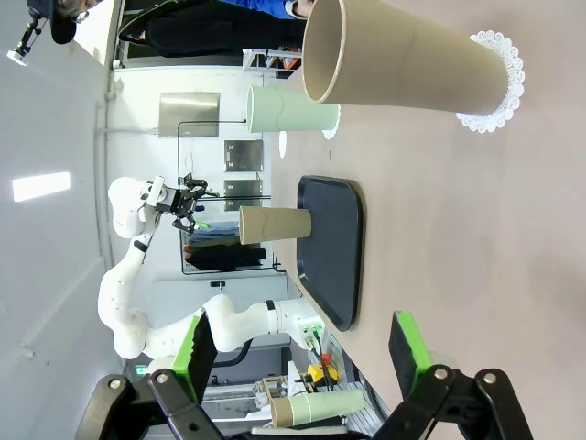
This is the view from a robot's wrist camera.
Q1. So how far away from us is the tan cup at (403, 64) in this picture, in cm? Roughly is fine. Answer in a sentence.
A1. The camera is 19 cm from the tan cup at (403, 64).

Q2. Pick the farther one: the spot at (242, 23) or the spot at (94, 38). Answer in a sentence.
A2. The spot at (94, 38) lies farther out.

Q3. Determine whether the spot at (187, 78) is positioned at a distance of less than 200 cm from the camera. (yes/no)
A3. no

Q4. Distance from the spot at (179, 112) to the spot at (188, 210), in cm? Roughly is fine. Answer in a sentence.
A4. I get 356 cm.

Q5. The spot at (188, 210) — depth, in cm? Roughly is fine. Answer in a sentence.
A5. I'd say 88 cm.

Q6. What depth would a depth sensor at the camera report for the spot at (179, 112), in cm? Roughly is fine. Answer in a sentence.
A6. It's roughly 391 cm from the lens.

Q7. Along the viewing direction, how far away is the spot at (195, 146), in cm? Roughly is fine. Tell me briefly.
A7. Estimated at 405 cm.

